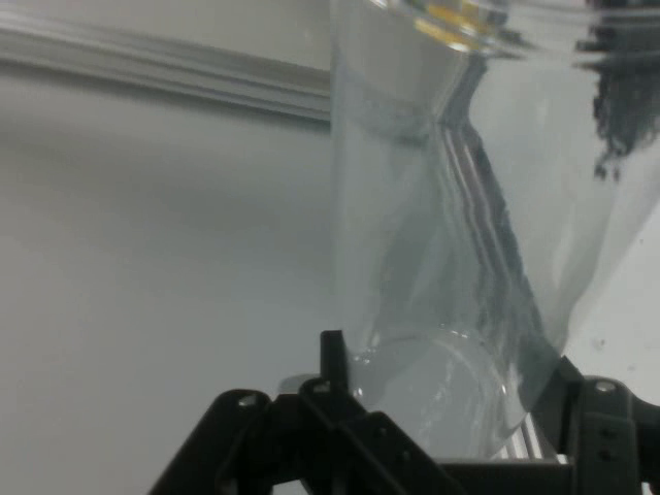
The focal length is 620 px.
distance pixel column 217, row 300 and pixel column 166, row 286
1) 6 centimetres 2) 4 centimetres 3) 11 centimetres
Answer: 1) 6 centimetres
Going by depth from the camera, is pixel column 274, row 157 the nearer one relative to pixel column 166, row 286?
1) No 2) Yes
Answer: 1) No
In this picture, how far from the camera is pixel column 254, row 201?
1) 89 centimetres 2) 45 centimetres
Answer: 1) 89 centimetres
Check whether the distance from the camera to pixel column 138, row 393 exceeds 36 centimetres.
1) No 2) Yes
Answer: 2) Yes
